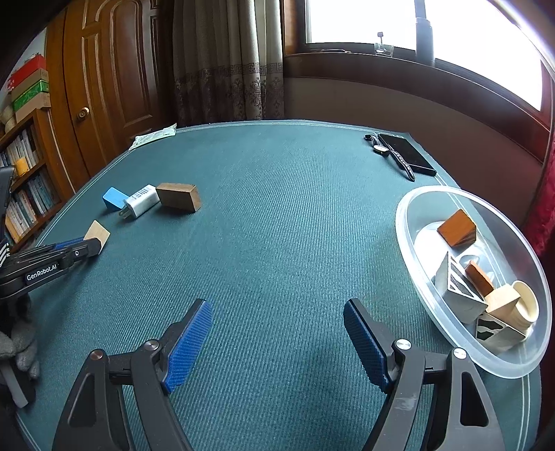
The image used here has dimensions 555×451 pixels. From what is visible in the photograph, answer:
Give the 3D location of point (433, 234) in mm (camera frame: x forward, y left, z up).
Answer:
(188, -168, 11)

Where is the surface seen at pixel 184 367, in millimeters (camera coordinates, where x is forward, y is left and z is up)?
(74, 41, -53)

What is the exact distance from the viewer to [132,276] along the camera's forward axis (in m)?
0.166

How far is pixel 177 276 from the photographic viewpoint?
16.6 cm

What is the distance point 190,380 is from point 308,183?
0.786 ft

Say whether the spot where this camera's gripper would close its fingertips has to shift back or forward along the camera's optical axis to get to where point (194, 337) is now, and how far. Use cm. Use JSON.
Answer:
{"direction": "back", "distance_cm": 3.8}

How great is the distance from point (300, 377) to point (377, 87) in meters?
0.777

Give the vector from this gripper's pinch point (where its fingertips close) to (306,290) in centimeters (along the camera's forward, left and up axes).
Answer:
(2.5, -1.9, 0.2)

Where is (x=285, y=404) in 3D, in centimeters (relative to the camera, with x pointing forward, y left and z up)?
(9.9, -0.4, -9.3)

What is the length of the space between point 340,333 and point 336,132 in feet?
1.396

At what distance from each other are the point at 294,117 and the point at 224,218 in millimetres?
810

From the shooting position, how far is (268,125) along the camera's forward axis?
450mm

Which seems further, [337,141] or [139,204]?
[337,141]

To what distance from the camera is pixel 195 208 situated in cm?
22.3

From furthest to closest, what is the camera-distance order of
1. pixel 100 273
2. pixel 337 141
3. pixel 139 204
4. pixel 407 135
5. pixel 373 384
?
1. pixel 407 135
2. pixel 337 141
3. pixel 139 204
4. pixel 100 273
5. pixel 373 384

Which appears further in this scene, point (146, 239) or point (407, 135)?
point (407, 135)

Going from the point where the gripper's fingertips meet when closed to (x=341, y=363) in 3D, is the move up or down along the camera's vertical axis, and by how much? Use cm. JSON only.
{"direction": "down", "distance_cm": 3.8}

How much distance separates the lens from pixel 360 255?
0.175 meters

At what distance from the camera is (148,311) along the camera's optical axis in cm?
14.2

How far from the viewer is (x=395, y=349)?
0.068 m

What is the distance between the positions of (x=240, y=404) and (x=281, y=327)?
0.059 metres

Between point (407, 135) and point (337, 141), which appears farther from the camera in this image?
point (407, 135)

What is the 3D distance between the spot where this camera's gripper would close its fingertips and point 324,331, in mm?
36

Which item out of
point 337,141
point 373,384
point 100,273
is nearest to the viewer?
point 373,384

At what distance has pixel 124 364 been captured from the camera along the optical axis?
0.059 m

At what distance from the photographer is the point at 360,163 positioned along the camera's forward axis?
0.985 ft

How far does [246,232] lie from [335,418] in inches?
6.62
